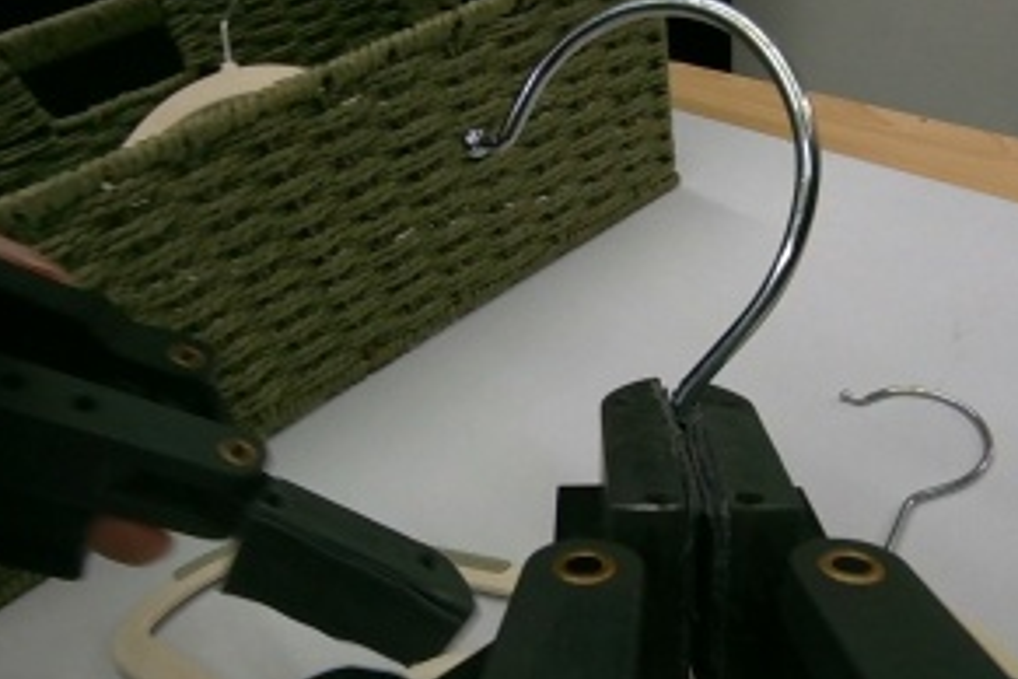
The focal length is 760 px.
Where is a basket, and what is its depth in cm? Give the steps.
Pixel: (299, 232)
Opposite edges: (308, 72), (419, 337)
Size in pixels = √((419 - 308)² + (337 - 72)²) = 287 px
Physical size ≈ 11.3 cm
Depth = focal length × physical size / size in pixels = 760 × 11.3 / 287 = 29.9 cm
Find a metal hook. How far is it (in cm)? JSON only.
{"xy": [848, 397], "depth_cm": 27.0}
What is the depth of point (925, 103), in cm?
138.2
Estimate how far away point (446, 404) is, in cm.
30.4
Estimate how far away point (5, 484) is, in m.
0.112
